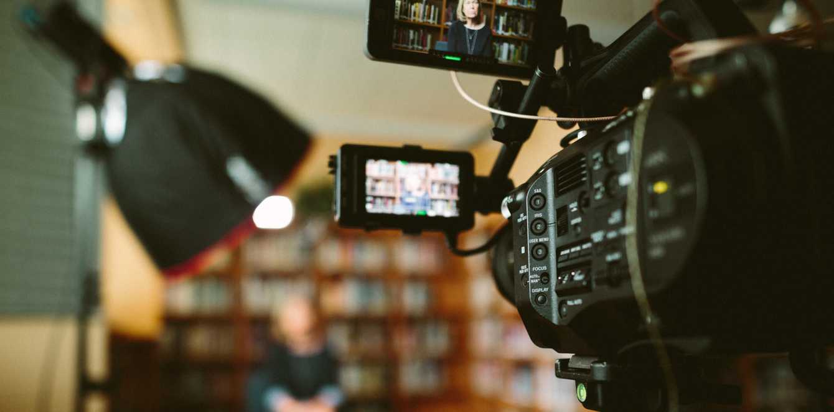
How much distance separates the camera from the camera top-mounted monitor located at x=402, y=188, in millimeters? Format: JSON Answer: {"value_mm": 523}
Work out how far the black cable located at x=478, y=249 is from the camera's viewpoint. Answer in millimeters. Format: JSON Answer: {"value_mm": 529}
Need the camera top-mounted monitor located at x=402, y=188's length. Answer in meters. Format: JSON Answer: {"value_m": 0.108}
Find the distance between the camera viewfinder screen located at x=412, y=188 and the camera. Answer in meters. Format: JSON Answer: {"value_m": 0.525}
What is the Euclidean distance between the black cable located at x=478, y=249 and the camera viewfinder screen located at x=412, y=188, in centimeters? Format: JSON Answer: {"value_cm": 7.3}
